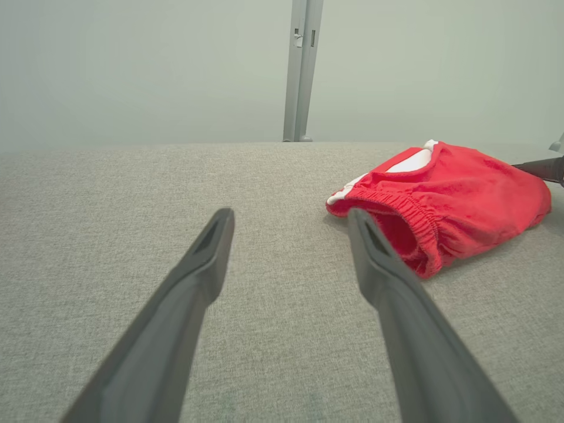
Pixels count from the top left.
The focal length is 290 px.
Q1. Between the point at <556, 321> and the point at <394, 72>, which is nearer the lens?
A1. The point at <556, 321>

Q2. Measure how far the point at <361, 385> and the point at <205, 175> are from each other. Measure in mm.
A2. Approx. 259 mm

Q3. Find the distance between the point at <446, 128> and the camera. Measure in mm.
A3. Approx. 874 mm

Q4. Is it the point at <361, 385> or the point at <476, 102> that's closer to the camera?
A4. The point at <361, 385>

Q5. If you measured straight from the point at <394, 72> to the point at <446, 128> with a ruler, what would you get? Measure in mm.
A5. Approx. 278 mm

Q6. What's nearer the camera in this picture, the point at <288, 54> or the point at <205, 175>?
A6. The point at <205, 175>

